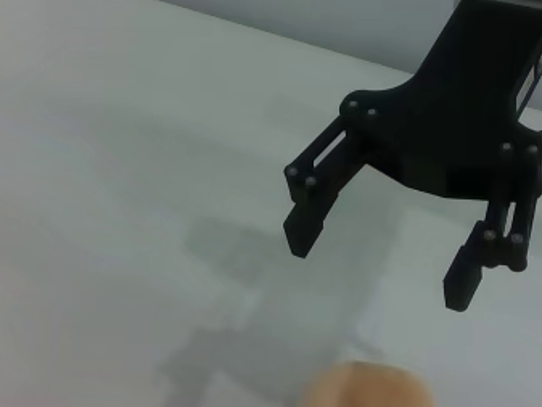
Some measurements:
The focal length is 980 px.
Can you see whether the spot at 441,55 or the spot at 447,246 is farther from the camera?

the spot at 447,246

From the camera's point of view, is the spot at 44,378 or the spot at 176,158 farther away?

the spot at 176,158

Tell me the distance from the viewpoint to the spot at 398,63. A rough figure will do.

about 959 mm

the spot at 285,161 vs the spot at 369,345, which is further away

the spot at 285,161

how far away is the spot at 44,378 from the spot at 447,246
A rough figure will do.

about 309 mm

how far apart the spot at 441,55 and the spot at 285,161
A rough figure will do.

about 294 mm

